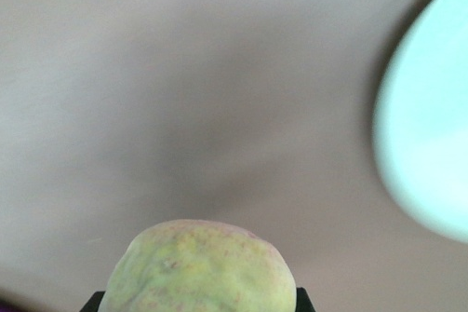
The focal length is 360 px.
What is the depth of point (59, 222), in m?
0.37
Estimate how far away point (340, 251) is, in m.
0.34
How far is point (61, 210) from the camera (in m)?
0.36
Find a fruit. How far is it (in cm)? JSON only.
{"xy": [197, 307], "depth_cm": 11.2}
